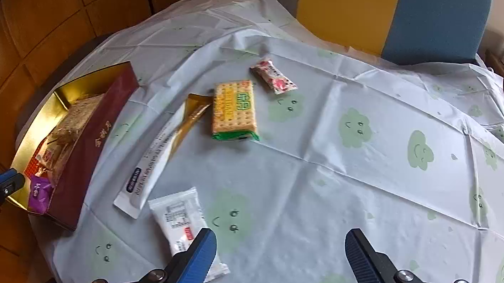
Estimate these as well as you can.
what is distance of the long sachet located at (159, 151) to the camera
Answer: 213 millimetres
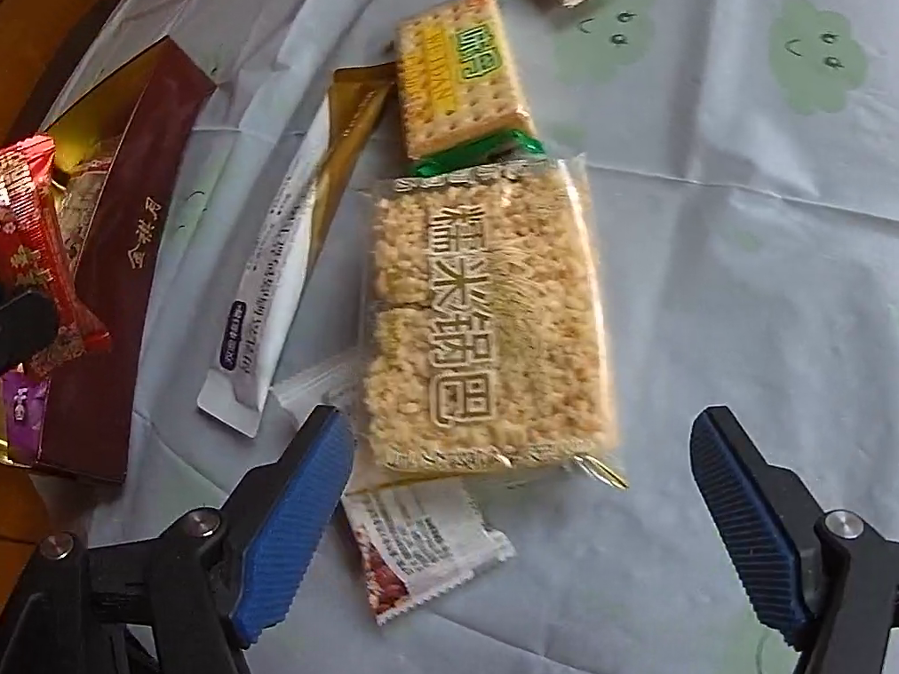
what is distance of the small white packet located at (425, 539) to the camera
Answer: 148 millimetres
